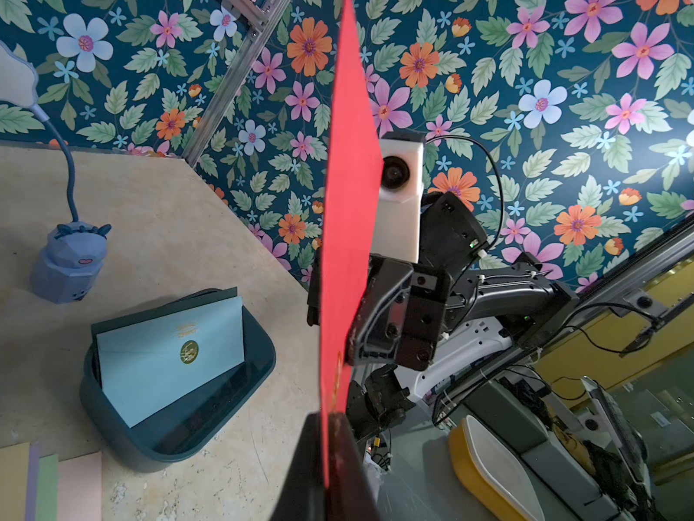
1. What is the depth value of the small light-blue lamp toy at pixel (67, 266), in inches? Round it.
13
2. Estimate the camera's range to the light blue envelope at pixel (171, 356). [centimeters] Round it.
37
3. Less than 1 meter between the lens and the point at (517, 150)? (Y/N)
Y
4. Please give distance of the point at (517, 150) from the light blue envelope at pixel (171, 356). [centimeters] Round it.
77
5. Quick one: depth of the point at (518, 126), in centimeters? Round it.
67
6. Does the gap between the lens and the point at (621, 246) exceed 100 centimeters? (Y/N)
N
